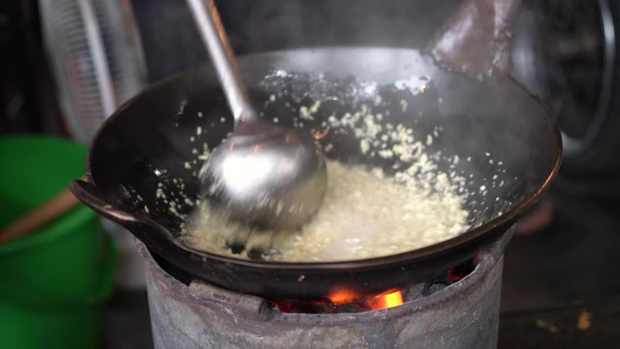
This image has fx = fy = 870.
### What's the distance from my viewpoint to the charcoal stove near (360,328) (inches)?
About 25.2 inches from the camera.

